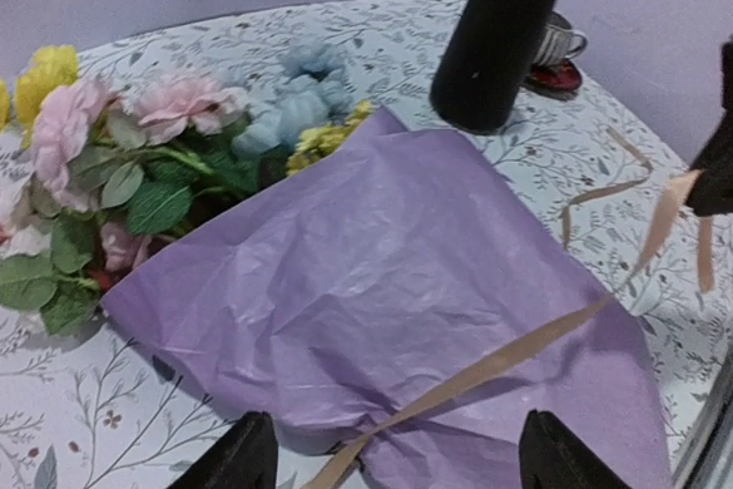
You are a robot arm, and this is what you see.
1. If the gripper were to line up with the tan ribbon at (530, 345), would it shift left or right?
Right
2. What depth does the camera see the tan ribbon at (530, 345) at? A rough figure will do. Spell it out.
Twenty-one centimetres
